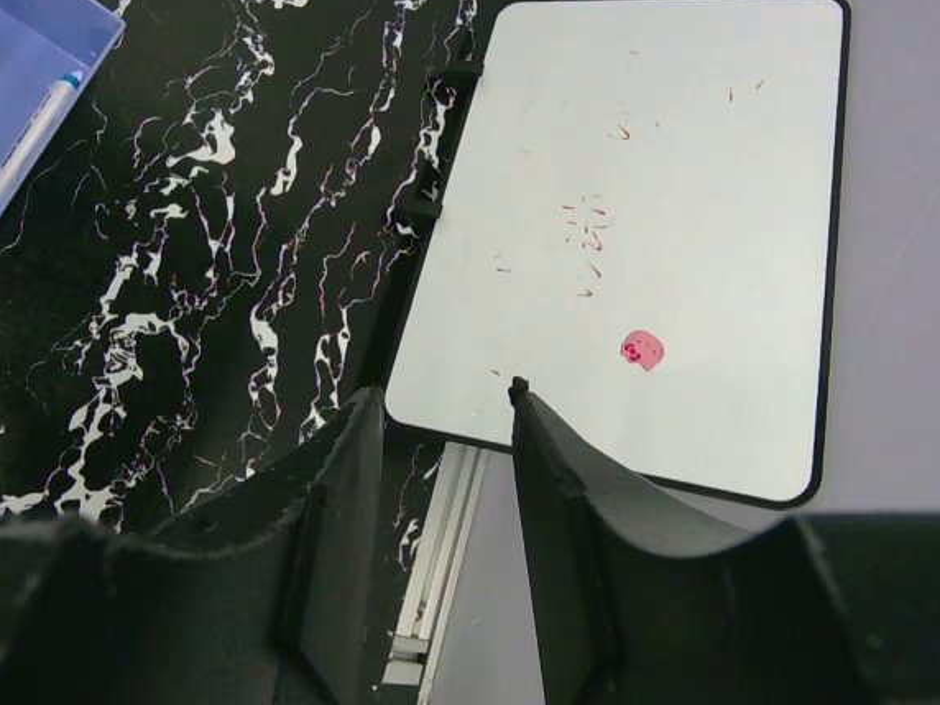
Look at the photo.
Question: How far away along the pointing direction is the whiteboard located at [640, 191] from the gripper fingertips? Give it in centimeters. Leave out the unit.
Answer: 31.1

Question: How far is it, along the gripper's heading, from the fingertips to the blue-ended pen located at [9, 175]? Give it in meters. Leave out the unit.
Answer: 0.218

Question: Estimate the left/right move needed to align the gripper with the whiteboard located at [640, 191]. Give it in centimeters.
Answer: 14.8 to the right

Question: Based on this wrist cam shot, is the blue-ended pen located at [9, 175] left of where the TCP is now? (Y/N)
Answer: Y

